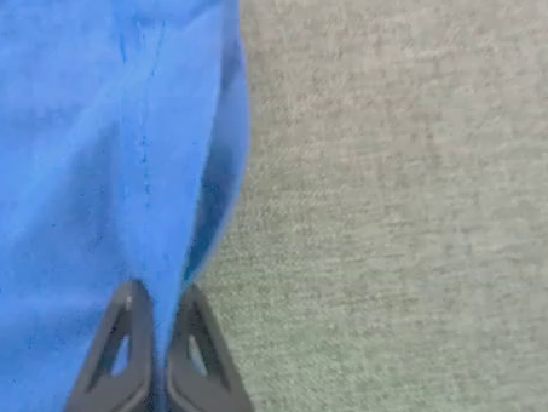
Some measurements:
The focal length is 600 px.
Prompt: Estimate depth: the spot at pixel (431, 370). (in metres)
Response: Somewhere near 0.121 m.

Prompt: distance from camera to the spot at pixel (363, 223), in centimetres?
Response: About 12.4 cm.

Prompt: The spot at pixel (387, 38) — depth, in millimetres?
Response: It's 134 mm away.

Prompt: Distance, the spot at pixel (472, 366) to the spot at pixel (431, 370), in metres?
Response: The distance is about 0.008 m.

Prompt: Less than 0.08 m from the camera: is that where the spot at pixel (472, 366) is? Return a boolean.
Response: False

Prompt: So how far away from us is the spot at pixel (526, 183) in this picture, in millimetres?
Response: It's roughly 131 mm from the lens.

